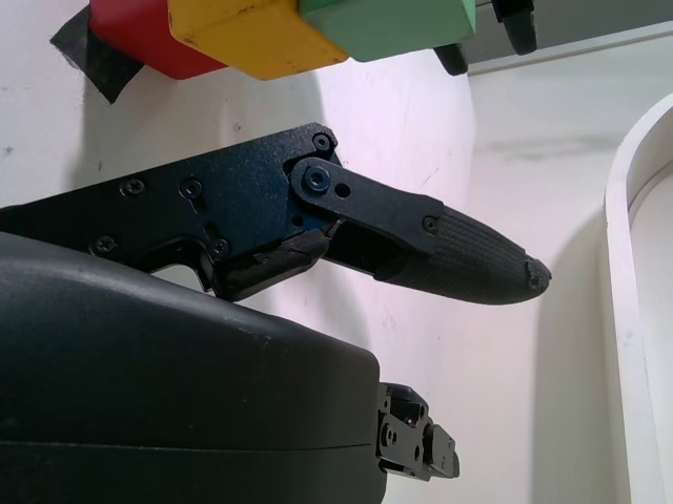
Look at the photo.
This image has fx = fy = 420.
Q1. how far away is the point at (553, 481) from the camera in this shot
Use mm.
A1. 466 mm

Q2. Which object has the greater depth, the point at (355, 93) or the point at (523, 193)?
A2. The point at (523, 193)

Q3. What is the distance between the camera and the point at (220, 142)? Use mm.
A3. 234 mm

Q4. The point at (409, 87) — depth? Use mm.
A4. 516 mm

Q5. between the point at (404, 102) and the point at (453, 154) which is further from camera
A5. The point at (453, 154)

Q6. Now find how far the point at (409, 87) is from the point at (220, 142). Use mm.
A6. 351 mm

